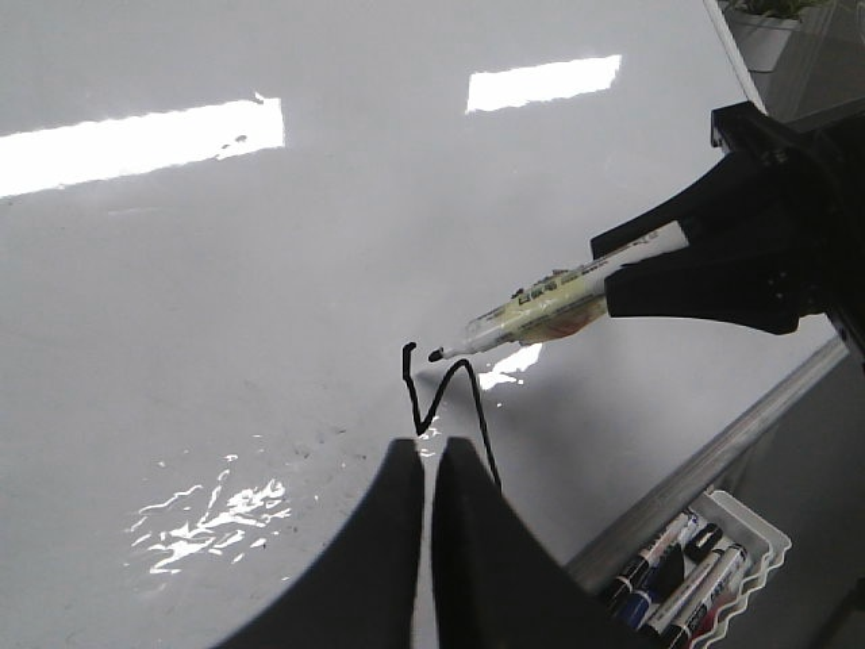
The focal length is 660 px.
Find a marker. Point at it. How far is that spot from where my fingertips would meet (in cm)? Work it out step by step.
Where the fingertips would meet: at (431, 487), depth ≈ 11.6 cm
Marker: at (545, 311), depth ≈ 28.2 cm
Ahead = object depth − fingertip depth = 28.2 − 11.6 = 16.6 cm
Right of the fingertips ≈ 4.8 cm
Down from the fingertips ≈ -2.7 cm
Total distance = √(ahead² + right² + down²) = √(16.6² + 4.8² + (-2.7)²) = 17.5 cm
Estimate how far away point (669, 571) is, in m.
0.535
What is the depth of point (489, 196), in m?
0.376
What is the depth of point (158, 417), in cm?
24.6
